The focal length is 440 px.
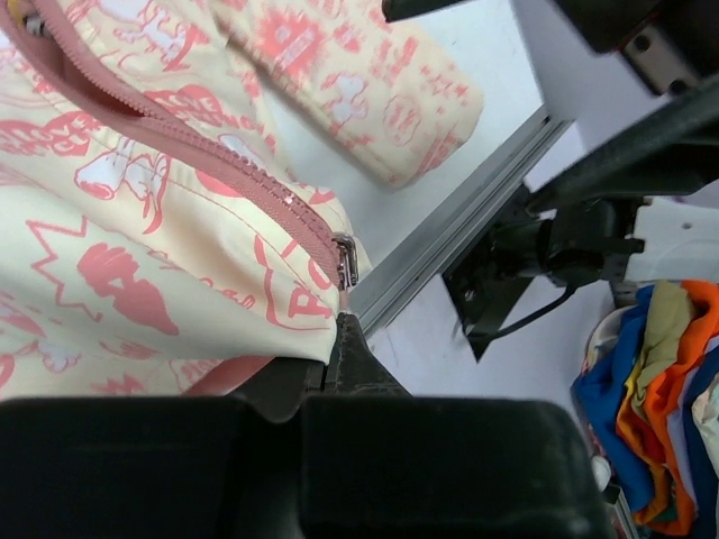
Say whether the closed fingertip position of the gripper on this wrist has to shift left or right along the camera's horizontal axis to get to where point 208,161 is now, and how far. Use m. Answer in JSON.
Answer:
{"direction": "left", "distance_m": 0.038}

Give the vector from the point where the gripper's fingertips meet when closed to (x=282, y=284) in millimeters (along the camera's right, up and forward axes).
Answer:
(-13, 14, -29)

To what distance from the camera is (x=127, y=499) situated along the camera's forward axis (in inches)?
1.18

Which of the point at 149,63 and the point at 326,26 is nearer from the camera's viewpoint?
the point at 149,63

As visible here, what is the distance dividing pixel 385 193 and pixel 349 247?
10.84 inches

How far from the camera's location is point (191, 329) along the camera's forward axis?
108 millimetres

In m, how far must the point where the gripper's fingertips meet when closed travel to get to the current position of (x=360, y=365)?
0.05

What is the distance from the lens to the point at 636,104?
1.954ft

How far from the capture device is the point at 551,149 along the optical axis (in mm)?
615

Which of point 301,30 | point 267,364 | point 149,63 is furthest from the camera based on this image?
point 301,30

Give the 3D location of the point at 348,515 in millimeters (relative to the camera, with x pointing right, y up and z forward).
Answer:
(0, -16, 29)

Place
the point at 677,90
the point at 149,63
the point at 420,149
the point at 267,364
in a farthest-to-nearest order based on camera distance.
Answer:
the point at 420,149 → the point at 149,63 → the point at 677,90 → the point at 267,364

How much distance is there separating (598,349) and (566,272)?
0.34 meters

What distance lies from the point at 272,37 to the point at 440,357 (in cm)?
32.7

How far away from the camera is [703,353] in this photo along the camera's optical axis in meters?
0.59

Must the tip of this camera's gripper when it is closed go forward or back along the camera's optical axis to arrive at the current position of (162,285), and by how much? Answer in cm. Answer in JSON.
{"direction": "back", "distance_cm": 3.9}

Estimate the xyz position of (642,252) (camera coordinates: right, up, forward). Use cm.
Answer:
(25.0, 1.9, 37.5)

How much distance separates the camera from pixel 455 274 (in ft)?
1.54

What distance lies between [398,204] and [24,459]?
0.40 metres

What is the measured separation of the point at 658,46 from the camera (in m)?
0.15

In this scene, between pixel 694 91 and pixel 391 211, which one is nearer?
pixel 694 91

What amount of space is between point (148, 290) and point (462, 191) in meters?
0.43

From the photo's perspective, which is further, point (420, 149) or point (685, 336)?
point (685, 336)

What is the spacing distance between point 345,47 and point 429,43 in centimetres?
10.7

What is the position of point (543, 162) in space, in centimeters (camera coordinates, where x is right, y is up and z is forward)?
(26.3, 15.3, 60.1)

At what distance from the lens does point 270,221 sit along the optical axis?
0.417 feet

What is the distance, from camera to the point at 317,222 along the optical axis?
5.34 inches
